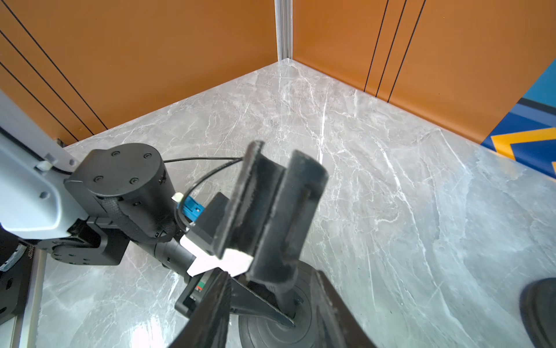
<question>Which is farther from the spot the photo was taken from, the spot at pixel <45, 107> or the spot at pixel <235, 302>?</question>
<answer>The farther one is the spot at pixel <45, 107>.</answer>
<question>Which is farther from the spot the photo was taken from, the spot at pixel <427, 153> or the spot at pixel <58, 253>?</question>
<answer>The farther one is the spot at pixel <427, 153>.</answer>
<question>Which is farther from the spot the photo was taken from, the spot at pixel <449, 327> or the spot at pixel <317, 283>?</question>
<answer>The farther one is the spot at pixel <449, 327>.</answer>
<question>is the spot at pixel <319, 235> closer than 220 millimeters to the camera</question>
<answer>No</answer>
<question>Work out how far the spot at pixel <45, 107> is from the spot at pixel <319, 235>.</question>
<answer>~659 millimeters</answer>
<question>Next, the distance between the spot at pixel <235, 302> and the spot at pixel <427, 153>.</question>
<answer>They're about 400 millimeters apart.</answer>
